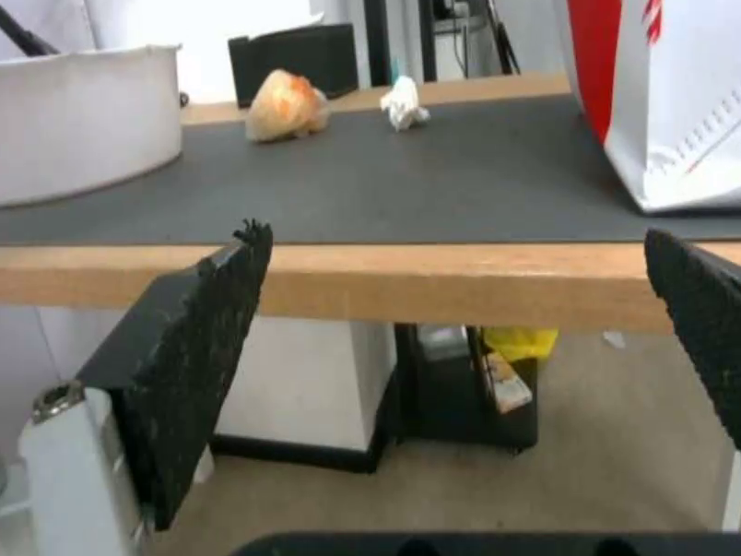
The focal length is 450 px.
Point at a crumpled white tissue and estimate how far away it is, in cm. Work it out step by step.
Pixel: (404, 105)
Opposite edges: (382, 111), (419, 95)
Size in the image = sqrt((419 - 382)^2 + (111 - 95)^2) = 40 px
Actual size: about 4.2 cm
Distance = focal length * actual size / size in the image = 450 * 4.2 / 40 = 47.2 cm
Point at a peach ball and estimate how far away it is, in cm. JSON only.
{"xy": [288, 115], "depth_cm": 51.1}
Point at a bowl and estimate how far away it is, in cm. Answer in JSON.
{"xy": [72, 135], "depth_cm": 40.5}
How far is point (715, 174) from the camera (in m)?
0.227
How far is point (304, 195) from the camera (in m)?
0.346
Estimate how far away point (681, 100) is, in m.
0.225
